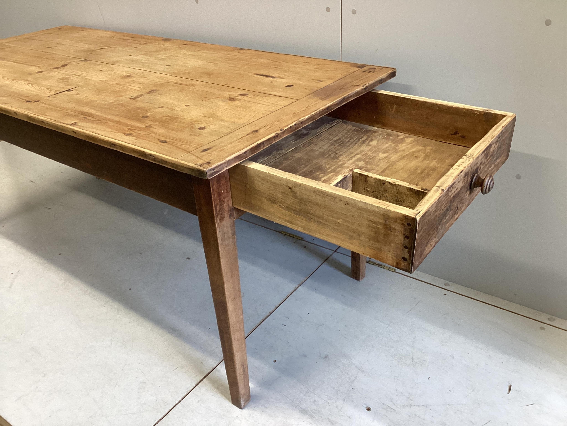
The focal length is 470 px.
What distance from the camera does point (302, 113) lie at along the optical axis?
109 centimetres

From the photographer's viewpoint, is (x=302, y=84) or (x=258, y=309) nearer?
(x=302, y=84)

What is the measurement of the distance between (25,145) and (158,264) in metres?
0.70

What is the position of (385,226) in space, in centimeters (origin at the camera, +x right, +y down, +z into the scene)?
(18, 2, 81)

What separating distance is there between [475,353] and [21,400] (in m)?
1.37

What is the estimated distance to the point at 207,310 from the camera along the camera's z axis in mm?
1665

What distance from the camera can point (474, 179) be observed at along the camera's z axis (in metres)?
0.99

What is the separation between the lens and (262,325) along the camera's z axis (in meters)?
1.59

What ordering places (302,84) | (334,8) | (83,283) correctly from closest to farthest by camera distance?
1. (302,84)
2. (334,8)
3. (83,283)

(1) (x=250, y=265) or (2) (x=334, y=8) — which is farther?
(1) (x=250, y=265)

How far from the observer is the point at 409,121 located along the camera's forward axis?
1312mm

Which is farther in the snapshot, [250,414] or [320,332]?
[320,332]

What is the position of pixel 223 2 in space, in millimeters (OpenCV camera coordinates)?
(-232, -814, 1803)

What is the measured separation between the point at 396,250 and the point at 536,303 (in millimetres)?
1006

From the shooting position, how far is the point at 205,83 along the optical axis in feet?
4.39

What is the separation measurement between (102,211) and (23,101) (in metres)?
1.10

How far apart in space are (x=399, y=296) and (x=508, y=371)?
0.42m

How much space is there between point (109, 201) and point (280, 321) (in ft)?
4.10

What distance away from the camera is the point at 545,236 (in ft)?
4.75

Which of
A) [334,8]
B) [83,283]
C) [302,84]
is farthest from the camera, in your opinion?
[83,283]

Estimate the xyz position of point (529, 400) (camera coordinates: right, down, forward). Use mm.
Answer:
(676, 516, 1281)

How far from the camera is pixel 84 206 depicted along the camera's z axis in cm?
235

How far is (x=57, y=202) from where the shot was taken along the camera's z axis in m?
2.38
